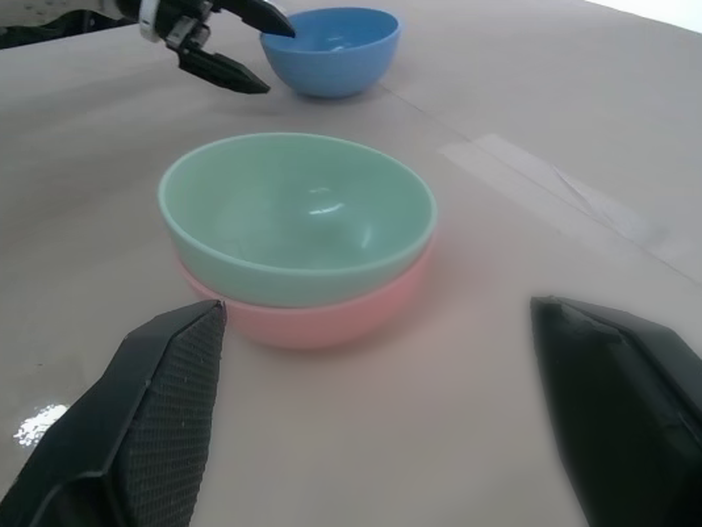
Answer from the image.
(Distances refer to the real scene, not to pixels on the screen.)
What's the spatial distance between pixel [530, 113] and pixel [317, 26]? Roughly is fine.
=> Approx. 23 cm
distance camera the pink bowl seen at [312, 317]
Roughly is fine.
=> Approx. 23 cm
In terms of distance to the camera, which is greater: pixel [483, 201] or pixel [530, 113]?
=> Pixel [530, 113]
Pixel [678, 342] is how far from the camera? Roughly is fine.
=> Approx. 7 cm
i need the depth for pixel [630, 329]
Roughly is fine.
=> Approx. 8 cm
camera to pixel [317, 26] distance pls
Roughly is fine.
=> Approx. 52 cm
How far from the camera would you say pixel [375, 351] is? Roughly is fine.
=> Approx. 27 cm
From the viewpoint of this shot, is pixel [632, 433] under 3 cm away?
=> Nope
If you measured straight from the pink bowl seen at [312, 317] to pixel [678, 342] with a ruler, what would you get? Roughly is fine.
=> Approx. 17 cm
